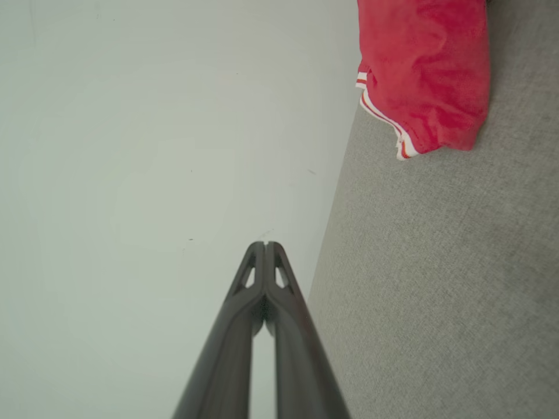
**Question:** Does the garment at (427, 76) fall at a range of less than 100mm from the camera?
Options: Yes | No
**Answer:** No

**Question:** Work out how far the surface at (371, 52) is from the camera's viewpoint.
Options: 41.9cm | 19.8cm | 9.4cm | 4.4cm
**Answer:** 19.8cm

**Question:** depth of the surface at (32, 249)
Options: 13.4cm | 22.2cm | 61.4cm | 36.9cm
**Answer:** 61.4cm

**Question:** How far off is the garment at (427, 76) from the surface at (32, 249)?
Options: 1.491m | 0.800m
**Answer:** 0.800m

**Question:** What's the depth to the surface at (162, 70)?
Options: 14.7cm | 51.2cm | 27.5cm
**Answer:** 51.2cm

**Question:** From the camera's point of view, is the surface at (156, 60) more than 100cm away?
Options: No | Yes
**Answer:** No

